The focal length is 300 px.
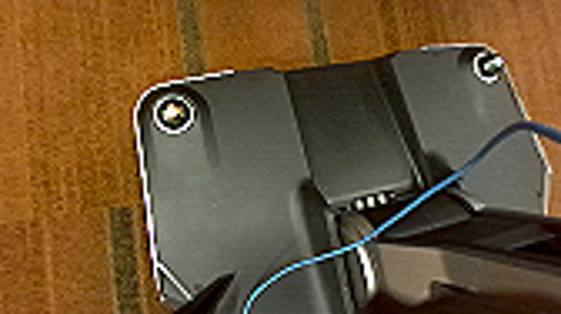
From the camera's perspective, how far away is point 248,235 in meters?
0.41

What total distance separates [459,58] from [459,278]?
43.5 centimetres

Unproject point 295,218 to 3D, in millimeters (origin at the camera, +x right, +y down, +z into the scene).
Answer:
(21, 85, 416)

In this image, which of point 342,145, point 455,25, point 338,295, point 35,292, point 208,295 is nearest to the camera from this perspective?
point 208,295

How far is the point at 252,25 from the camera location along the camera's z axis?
767 millimetres

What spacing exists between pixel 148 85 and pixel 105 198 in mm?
268

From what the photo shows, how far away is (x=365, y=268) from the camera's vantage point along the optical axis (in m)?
0.34

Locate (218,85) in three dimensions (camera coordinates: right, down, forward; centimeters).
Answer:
(-9.1, -10.7, 45.0)

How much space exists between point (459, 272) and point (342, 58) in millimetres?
666

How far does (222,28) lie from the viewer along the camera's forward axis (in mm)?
749

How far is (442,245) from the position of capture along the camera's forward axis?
0.28 m

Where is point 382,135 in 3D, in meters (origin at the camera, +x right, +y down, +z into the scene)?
(0.169, -0.036, 0.503)

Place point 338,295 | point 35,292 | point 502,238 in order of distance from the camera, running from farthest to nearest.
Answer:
point 35,292, point 338,295, point 502,238

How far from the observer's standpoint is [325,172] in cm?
47.2

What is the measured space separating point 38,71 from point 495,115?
913mm

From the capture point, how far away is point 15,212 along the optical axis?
0.61 meters

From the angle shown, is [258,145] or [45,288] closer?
[258,145]

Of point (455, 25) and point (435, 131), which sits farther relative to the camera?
point (455, 25)

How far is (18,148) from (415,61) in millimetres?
797

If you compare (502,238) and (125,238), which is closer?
(502,238)

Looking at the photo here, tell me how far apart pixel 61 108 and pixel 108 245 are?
31.2cm

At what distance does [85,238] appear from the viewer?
24.80 inches

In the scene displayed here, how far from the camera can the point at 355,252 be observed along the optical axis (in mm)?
362
